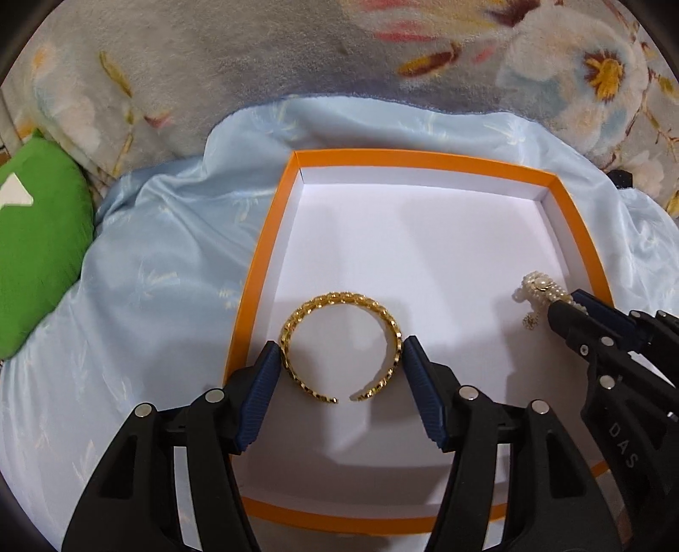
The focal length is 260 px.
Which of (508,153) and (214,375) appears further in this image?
(508,153)

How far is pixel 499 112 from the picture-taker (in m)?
0.159

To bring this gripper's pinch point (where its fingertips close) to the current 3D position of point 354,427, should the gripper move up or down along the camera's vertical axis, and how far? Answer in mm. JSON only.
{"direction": "down", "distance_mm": 35}

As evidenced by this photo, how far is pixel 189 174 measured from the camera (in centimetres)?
20.0

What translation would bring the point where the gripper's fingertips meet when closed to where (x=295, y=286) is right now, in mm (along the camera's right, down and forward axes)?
(-25, -29, 17)

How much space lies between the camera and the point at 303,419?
0.362 feet

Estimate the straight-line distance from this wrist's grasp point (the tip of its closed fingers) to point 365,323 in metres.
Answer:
0.017

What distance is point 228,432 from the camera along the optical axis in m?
0.061

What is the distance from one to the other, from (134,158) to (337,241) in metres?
0.275

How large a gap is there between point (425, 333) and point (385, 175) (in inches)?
4.28

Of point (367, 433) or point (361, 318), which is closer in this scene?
point (367, 433)

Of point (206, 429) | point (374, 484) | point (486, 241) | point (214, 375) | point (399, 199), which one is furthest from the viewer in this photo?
point (399, 199)

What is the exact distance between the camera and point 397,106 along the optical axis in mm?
158

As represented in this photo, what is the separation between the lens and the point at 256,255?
0.126m

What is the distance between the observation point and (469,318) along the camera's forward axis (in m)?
0.129

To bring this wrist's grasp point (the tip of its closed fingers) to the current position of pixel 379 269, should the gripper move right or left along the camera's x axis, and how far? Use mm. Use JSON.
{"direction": "right", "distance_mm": 23}

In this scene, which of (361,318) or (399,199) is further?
(399,199)

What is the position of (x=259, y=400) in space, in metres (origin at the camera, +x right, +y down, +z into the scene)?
(-0.029, 0.045, 0.084)

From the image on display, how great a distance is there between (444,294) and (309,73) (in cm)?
20.2

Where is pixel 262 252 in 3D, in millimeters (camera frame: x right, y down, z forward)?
(-40, -12, 132)

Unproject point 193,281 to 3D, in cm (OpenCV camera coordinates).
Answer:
(-10.2, 0.4, 16.2)

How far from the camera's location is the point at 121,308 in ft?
0.475

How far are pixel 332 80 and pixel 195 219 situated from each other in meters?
0.161

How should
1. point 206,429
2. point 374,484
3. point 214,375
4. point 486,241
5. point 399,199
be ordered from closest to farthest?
point 206,429 < point 374,484 < point 214,375 < point 486,241 < point 399,199

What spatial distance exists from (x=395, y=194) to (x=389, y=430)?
0.146 m

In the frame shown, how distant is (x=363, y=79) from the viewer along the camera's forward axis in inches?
6.84

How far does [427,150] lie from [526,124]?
108mm
